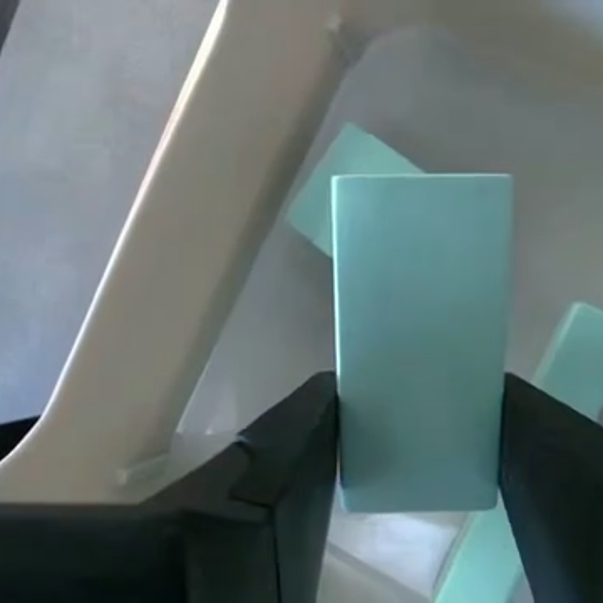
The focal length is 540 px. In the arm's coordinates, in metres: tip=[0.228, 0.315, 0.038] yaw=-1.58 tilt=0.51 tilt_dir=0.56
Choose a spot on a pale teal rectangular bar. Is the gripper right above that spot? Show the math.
Pale teal rectangular bar: pixel (421, 337)
Going straight down, the gripper lands at: (421, 401)
Offset right in the picture ≈ 0.004 m
Offset up in the picture ≈ 0.012 m
Picture right, in the arm's axes = (cos(yaw), sin(yaw)) = (cos(-1.58), sin(-1.58)) = (-0.009, -1.000)
Picture up, in the arm's axes = (-sin(yaw), cos(yaw)) = (1.000, -0.009)
Move = offset right × picture right + offset up × picture up = 0.004 × (-0.009, -1.000) + 0.012 × (1.000, -0.009) = (0.012, -0.004) m
Goal = tip + move = (0.228, 0.315) + (0.012, -0.004) = (0.240, 0.311) m
Distance to move = √(0.012² + (-0.004)²) = 0.013 m
Lined up (within 0.02 m)? 0.013 < 0.02, so yes
